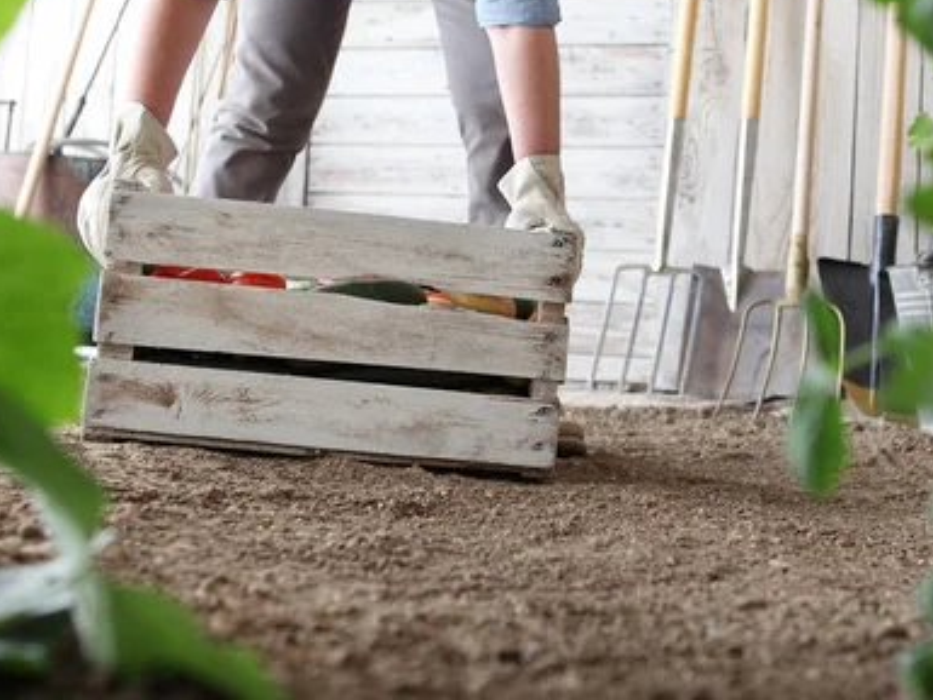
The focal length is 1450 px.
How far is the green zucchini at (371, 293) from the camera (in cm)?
171.2
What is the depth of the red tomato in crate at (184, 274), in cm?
170.7
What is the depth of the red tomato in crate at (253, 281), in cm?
173.7
